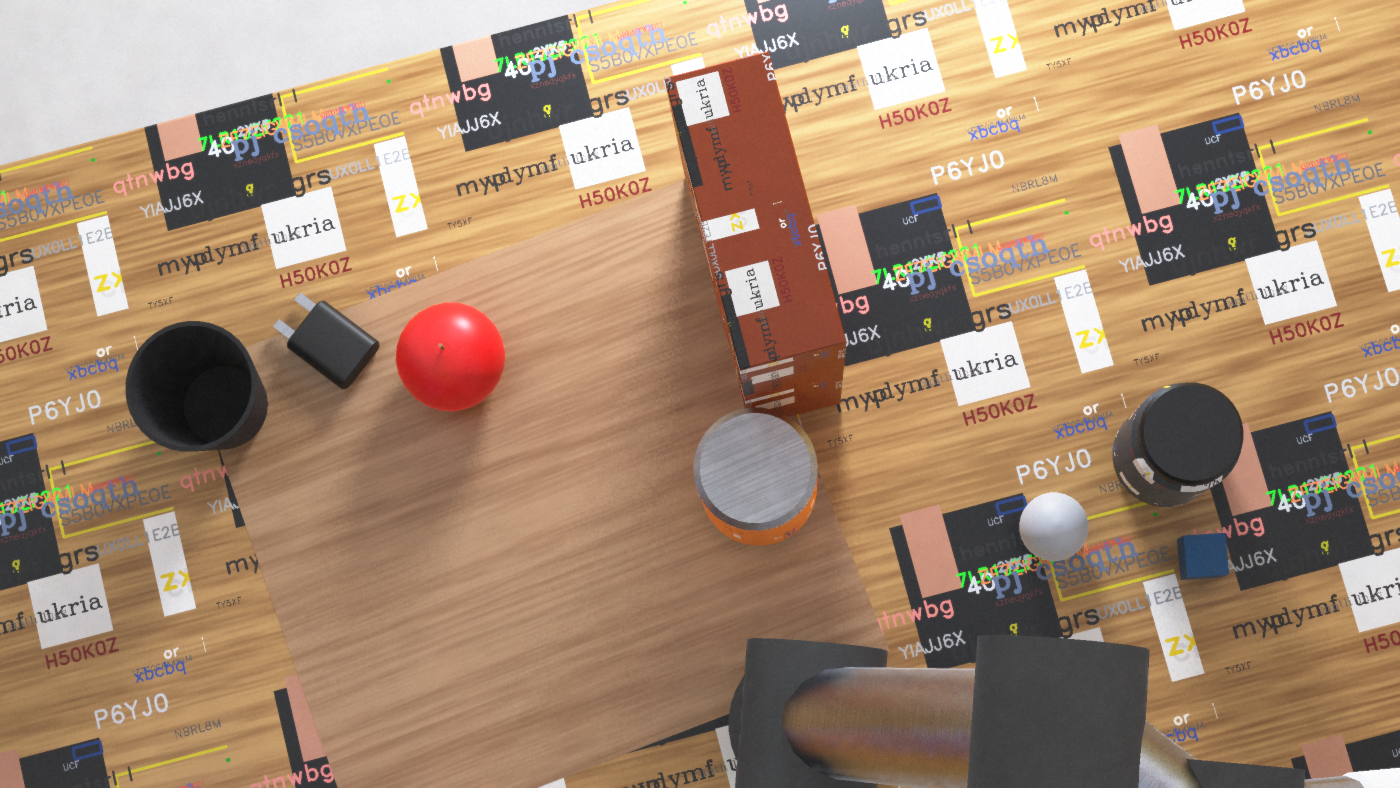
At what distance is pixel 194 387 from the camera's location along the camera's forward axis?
4.965ft

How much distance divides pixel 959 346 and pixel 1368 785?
0.492 meters

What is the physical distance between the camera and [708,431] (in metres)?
1.390

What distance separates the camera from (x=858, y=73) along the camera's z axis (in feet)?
5.019

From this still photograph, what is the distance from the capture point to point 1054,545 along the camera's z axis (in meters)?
1.439

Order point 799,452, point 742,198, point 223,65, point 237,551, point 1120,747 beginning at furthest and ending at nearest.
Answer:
1. point 223,65
2. point 237,551
3. point 799,452
4. point 742,198
5. point 1120,747

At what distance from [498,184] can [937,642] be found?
412 millimetres

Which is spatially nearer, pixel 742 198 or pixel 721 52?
pixel 742 198

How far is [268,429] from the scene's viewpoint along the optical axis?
59.49 inches

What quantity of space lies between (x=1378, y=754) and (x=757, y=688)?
1.439 ft

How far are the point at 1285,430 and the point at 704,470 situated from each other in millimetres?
383

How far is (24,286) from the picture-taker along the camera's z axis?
1533mm

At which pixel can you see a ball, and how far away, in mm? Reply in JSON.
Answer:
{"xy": [1053, 526], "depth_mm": 1437}

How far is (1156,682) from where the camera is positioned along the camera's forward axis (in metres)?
1.462

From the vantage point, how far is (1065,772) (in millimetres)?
1010

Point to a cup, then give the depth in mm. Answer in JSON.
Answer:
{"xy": [195, 389], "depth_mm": 1513}

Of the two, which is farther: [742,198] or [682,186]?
[682,186]

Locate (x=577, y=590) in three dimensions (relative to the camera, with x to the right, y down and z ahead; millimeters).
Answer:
(-78, 125, 1486)

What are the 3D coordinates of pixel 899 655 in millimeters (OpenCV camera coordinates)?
(126, 165, 1471)
